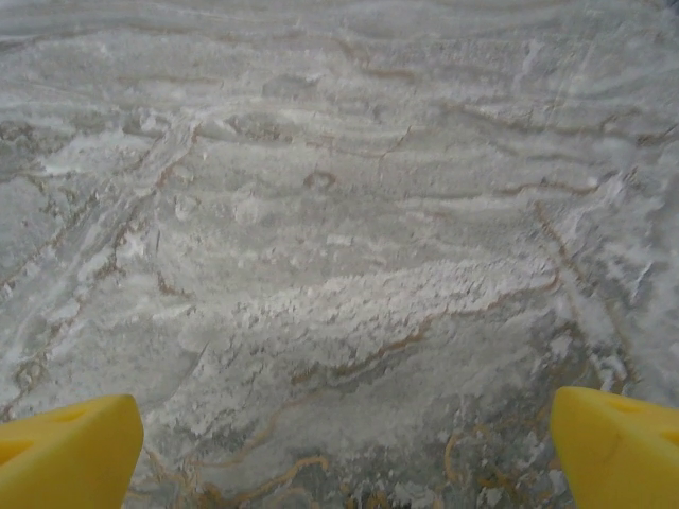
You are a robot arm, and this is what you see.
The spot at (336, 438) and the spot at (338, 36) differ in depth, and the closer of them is the spot at (336, 438).
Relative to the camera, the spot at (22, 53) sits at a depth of 269 millimeters.
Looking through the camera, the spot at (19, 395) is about 143 millimeters away.
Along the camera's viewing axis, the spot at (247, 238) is 177 millimeters out.
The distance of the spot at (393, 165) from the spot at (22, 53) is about 259 millimeters.
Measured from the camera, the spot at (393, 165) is 198 millimeters away.
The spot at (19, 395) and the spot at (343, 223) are 134 millimeters apart.
